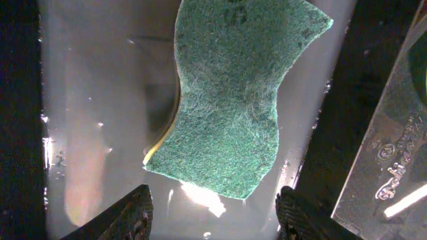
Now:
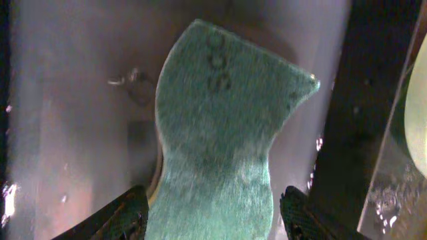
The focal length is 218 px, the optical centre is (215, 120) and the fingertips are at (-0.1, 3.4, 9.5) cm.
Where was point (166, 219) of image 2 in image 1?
[183, 144]
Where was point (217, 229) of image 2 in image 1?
[227, 154]
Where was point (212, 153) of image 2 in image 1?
[226, 84]
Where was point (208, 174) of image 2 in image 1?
[221, 104]
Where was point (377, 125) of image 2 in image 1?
[384, 66]
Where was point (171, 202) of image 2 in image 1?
[187, 129]
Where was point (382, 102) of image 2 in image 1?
[393, 41]
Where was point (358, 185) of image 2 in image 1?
[360, 123]
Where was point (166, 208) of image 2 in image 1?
[183, 134]
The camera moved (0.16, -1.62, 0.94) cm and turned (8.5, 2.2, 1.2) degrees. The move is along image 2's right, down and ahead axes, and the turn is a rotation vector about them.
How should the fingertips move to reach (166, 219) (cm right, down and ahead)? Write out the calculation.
Match in image 1: (183, 144)
Lens distortion: small
Without the rotation = (183, 144) rotated by (-8.5, -2.2, -1.2) degrees = (174, 179)
Parallax in y = 179 - 219 = -40 px
Pixels from centre = 179 - 120 = 59 px
Depth = (focal length * move down - pixels from centre * move ahead) / parallax = (218 * (-1.62) - 59 * 0.94) / (-40) = (-353.16 - 55.46) / (-40) = -408.62 / (-40) = 10.2 cm
Right of the camera = (x - centre x) * depth / focal length = (166 - 215) * 10.2 / 218 = -2.3 cm
Down from the camera = (y - centre y) * depth / focal length = (219 - 120) * 10.2 / 218 = 4.6 cm
Offset = (right, down, depth) - fingertips = (-2.3, 4.6, 10.2) - (-0.1, 3.4, 9.5) = (-2.2, 1.2, 0.7) cm
Would closing now pinch that exact spot? maybe
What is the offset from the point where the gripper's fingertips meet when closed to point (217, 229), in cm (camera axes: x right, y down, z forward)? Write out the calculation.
Match in image 1: (227, 154)
Lens distortion: small
Without the rotation = (227, 154) rotated by (-8.5, -2.2, -1.2) degrees = (220, 188)
Parallax in y = 188 - 229 = -41 px
Pixels from centre = 188 - 120 = 68 px
Depth = (focal length * move down - pixels from centre * move ahead) / parallax = (218 * (-1.62) - 68 * 0.94) / (-41) = (-353.16 - 63.92) / (-41) = -417.08 / (-41) = 10.2 cm
Right of the camera = (x - centre x) * depth / focal length = (217 - 215) * 10.2 / 218 = 0.1 cm
Down from the camera = (y - centre y) * depth / focal length = (229 - 120) * 10.2 / 218 = 5.1 cm
Offset = (right, down, depth) - fingertips = (0.1, 5.1, 10.2) - (-0.1, 3.4, 9.5) = (0.2, 1.7, 0.7) cm
Would closing now pinch that exact spot? no
